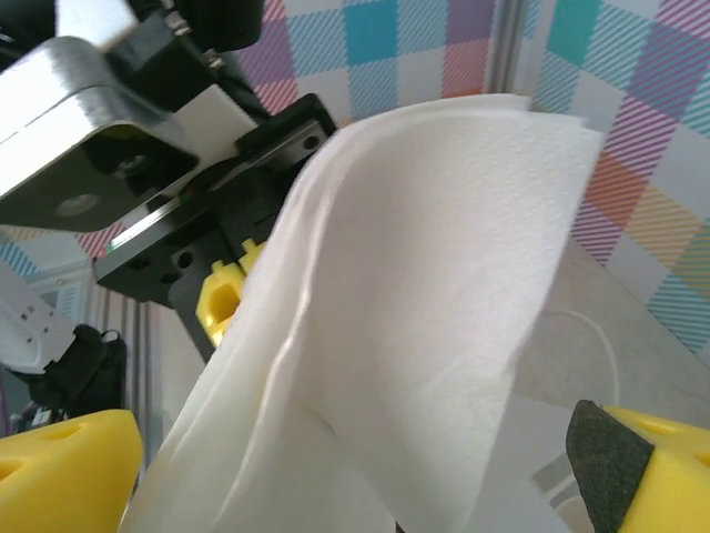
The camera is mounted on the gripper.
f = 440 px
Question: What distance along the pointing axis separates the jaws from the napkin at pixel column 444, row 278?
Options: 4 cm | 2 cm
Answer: 2 cm

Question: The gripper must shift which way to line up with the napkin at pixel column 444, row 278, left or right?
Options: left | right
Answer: right

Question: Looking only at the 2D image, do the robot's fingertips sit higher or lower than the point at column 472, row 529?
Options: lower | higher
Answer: higher

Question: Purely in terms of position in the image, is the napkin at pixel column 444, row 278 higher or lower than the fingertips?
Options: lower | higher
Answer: higher

